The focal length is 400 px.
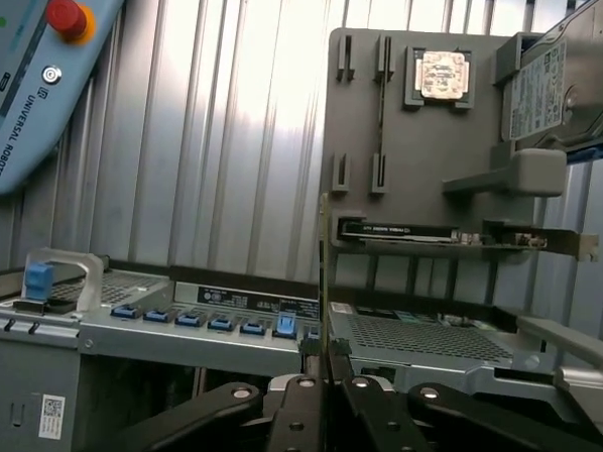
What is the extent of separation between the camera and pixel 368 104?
1.250 ft

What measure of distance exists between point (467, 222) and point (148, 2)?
0.38m

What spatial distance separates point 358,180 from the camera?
37.9 centimetres

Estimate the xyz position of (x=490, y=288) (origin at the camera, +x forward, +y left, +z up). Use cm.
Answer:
(39.3, -18.8, -6.2)

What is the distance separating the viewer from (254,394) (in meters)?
0.10

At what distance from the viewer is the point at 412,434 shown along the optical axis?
80mm

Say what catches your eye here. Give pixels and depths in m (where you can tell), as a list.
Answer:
- teach pendant [31,74]: 0.353 m
- ram [325,274]

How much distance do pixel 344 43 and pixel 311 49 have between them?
4.0cm

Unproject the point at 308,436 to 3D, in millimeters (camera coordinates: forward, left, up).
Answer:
(80, -1, -43)

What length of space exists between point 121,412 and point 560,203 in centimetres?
43.9

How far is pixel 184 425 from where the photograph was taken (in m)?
0.08

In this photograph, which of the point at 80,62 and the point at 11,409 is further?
the point at 80,62

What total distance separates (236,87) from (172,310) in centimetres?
22.0

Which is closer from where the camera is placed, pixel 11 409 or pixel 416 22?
pixel 11 409

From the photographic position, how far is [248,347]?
8.79 inches

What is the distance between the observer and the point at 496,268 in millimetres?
393

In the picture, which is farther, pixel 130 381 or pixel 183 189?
pixel 183 189

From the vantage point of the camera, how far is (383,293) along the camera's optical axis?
15.15 inches
